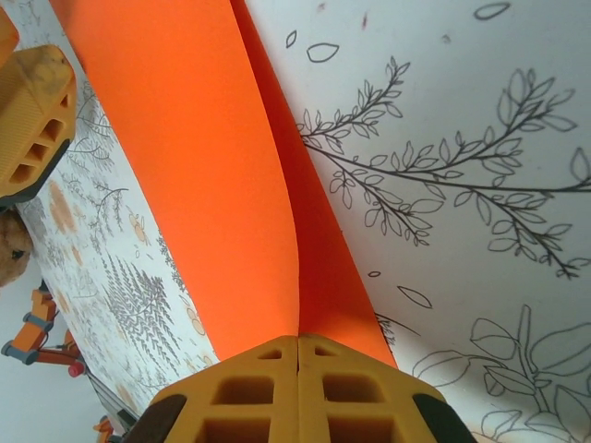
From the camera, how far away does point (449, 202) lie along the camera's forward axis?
0.235 ft

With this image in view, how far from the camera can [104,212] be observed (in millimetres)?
228

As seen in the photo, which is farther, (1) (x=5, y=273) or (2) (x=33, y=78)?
(1) (x=5, y=273)

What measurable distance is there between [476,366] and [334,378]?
34 millimetres

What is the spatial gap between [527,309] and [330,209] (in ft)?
0.157

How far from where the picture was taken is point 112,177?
19.5 centimetres

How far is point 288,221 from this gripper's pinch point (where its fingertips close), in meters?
0.035

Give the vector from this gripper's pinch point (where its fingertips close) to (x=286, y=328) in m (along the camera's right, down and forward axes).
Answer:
(-0.004, 0.002, 0.031)

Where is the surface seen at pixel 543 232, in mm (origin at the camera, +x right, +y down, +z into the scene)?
(42, 2, 62)

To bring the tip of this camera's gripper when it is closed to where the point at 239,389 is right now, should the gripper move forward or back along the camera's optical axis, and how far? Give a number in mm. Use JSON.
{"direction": "back", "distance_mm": 20}

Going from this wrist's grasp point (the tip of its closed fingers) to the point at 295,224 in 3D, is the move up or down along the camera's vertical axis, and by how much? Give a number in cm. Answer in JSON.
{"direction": "up", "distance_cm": 3.3}

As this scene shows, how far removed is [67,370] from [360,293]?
75.3 centimetres

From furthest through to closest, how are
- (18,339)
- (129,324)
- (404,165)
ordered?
(18,339), (129,324), (404,165)

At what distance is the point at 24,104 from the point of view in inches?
5.64

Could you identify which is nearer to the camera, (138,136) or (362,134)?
(362,134)

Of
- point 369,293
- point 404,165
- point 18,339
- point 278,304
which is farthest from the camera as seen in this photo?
point 18,339

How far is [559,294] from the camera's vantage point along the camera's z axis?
0.064m

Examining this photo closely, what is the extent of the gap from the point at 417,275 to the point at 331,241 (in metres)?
0.024

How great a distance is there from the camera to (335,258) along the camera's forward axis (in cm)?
9.7

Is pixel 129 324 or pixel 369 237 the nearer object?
pixel 369 237

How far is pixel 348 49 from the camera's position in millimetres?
74

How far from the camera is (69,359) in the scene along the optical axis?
2.159ft

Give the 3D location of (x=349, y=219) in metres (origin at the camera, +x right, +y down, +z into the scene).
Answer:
(0.013, 0.000, 0.091)

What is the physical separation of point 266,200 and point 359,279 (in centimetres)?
3.5

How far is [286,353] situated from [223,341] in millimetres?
97

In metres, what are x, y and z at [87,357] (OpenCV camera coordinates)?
(-0.333, 0.218, 0.573)

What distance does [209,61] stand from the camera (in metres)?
0.100
